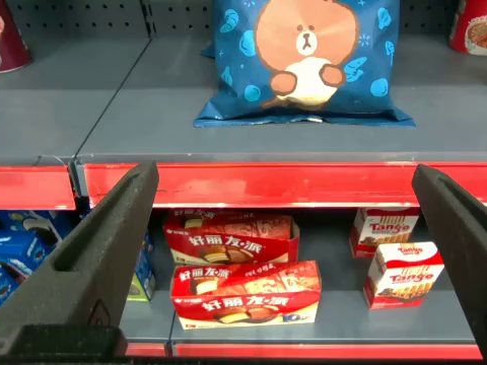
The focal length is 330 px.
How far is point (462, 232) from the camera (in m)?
0.094
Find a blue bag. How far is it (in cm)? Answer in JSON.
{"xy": [302, 50], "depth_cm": 30.5}
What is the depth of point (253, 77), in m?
0.309
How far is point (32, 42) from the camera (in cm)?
49.1
